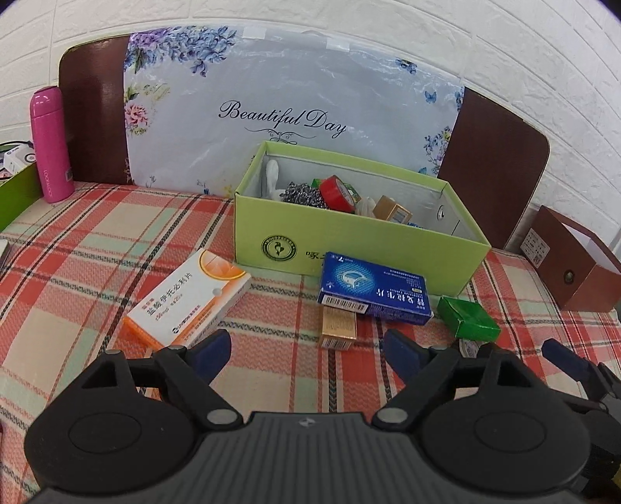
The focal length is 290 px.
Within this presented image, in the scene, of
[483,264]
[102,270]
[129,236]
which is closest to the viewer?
[102,270]

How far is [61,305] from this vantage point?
21.4 centimetres

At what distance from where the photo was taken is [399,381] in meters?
0.24

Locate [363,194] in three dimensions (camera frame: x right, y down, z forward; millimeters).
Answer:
(83, -98, 404)

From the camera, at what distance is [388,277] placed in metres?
0.28

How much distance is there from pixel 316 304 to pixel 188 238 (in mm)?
169

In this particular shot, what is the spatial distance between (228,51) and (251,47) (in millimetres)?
30

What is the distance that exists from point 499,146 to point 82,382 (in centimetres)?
51.7

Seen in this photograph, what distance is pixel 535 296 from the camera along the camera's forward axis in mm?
363

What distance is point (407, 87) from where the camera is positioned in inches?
12.32

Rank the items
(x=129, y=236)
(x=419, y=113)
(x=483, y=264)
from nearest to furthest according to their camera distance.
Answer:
(x=129, y=236) → (x=419, y=113) → (x=483, y=264)

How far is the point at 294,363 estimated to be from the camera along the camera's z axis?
23.4cm

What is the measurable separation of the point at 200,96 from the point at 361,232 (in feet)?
0.92

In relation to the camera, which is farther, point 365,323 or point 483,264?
point 483,264

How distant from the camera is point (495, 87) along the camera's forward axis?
0.31 metres

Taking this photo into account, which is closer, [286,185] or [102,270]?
[102,270]

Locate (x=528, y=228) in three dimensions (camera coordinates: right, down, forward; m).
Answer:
(0.457, -0.069, 0.459)

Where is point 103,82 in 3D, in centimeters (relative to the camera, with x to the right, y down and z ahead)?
(-30.7, -27.3, 29.2)

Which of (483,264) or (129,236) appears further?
(483,264)

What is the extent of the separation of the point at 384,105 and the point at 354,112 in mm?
41

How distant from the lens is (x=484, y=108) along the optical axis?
1.038 feet

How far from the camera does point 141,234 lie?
0.31 metres

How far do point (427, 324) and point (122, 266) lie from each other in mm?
344
